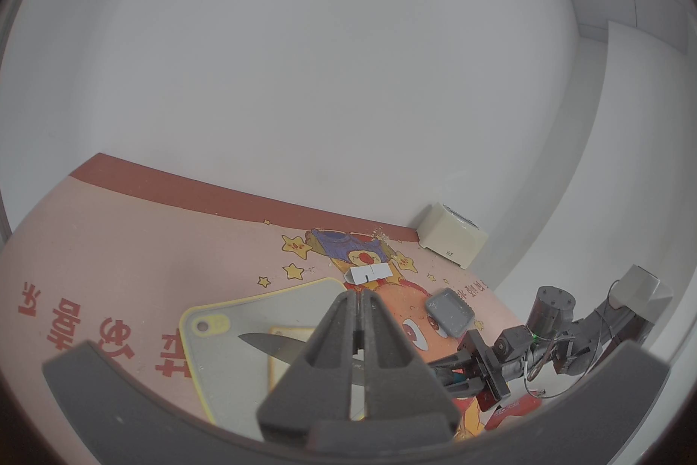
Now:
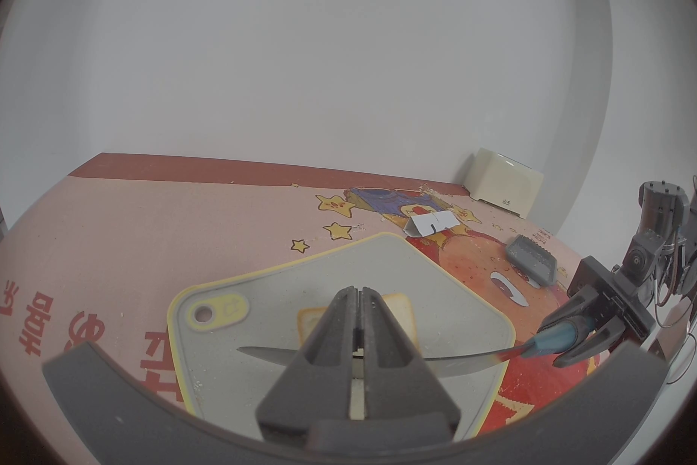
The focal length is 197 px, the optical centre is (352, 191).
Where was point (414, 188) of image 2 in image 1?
[368, 232]
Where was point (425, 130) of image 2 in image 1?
[389, 183]
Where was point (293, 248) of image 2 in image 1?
[259, 283]
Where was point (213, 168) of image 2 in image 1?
[201, 195]
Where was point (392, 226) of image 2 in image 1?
[336, 271]
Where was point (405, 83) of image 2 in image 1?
[378, 143]
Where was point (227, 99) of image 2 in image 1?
[221, 135]
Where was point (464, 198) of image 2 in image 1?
[412, 245]
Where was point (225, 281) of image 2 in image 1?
[215, 305]
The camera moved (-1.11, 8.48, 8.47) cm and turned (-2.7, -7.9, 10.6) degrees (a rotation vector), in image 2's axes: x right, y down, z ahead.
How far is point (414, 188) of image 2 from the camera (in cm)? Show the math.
Match in image 1: (368, 232)
Lens distortion: small
Corrected for the turn = (368, 232) rotated by (2.7, 7.9, -10.6) degrees = (402, 217)
Parallax in y = 217 - 188 = 29 px
Pixels from centre = 217 - 191 = 26 px
Depth = (focal length · move down - pixels from centre · move ahead) / parallax = (197 · 8.48 - 26 · 8.47) / 29 = (1670.56 - 220.22) / 29 = 1450.34 / 29 = 50.0 cm
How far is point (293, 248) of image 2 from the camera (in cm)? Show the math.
Match in image 1: (259, 283)
Lens distortion: too large to triangulate
Estimated depth ≈ 19.7 cm
